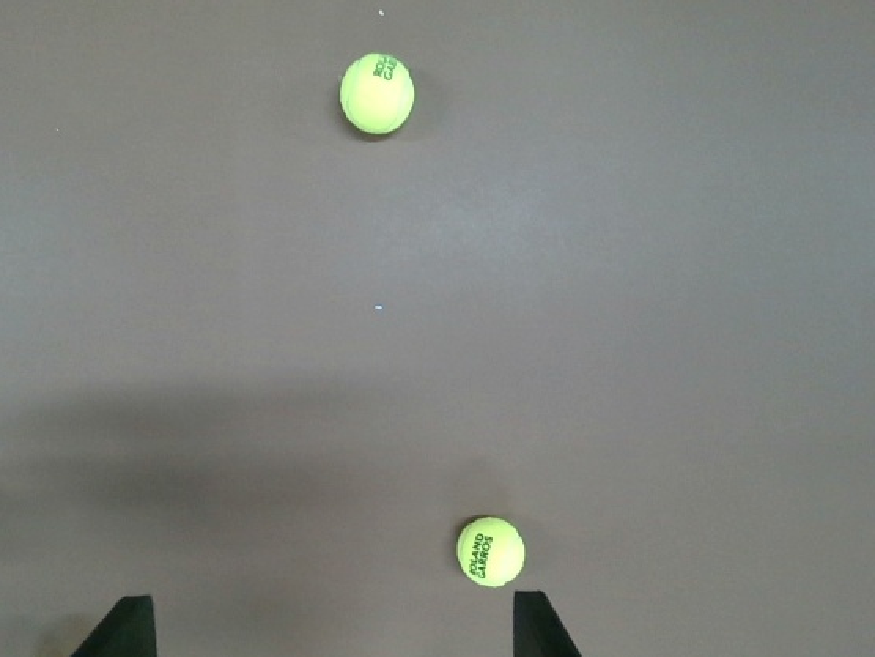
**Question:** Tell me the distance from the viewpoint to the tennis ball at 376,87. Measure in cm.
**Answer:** ~53.8 cm.

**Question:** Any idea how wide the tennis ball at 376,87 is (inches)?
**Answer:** ~2.6 in.

